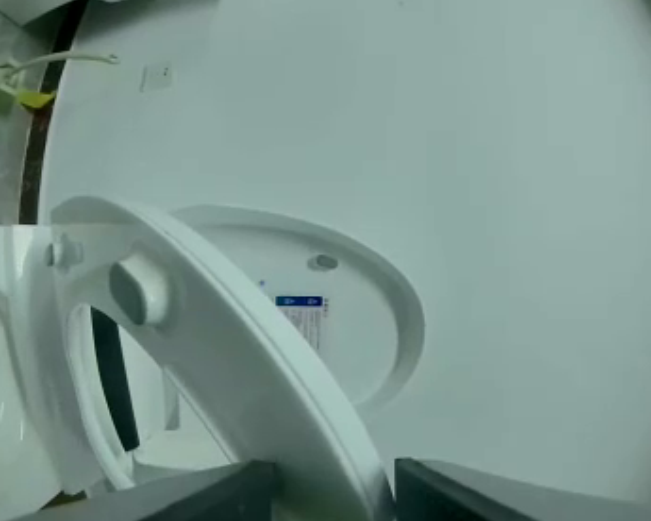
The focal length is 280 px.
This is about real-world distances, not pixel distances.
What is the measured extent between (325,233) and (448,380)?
365 millimetres

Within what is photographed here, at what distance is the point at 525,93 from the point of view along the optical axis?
1.869 feet

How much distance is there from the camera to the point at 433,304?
1.661ft

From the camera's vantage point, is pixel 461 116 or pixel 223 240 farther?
pixel 461 116

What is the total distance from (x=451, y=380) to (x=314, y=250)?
0.365m

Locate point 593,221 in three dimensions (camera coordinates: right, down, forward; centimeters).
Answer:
(63.3, -12.5, 54.0)

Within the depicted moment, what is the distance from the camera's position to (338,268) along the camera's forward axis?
0.456m

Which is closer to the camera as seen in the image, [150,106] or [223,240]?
[223,240]

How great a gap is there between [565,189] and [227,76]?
0.776 metres

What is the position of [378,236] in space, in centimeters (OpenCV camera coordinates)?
(9.6, -4.4, 52.2)

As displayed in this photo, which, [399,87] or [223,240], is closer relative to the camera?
[223,240]

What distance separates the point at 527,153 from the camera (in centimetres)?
55.1

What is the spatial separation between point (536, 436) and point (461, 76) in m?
0.838

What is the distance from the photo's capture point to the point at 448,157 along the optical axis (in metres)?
0.544

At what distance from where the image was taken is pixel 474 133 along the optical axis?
0.552 meters

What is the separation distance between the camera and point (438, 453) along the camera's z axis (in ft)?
1.548

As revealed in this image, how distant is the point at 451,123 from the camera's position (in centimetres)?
55.3

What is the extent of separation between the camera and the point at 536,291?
1.688 ft

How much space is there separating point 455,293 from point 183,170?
0.582 meters

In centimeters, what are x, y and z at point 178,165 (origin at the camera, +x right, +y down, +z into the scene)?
(-29.3, -20.0, 54.8)

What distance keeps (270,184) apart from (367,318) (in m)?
0.304
